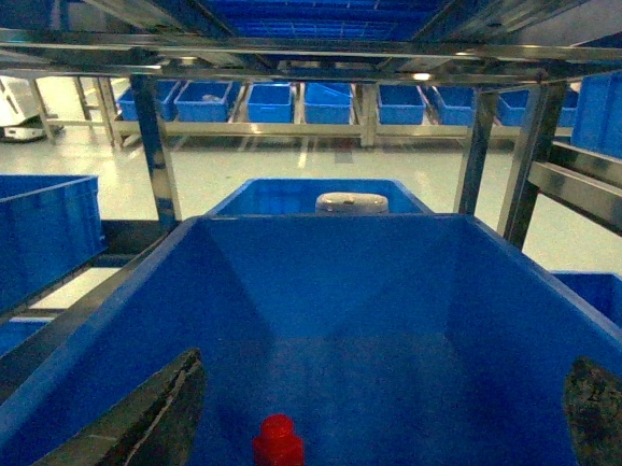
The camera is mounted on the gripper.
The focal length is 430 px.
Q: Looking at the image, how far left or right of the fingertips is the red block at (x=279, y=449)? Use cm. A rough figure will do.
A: 6 cm to the left, more or less.
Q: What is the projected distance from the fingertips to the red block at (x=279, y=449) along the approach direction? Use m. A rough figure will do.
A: About 0.15 m along the axis.
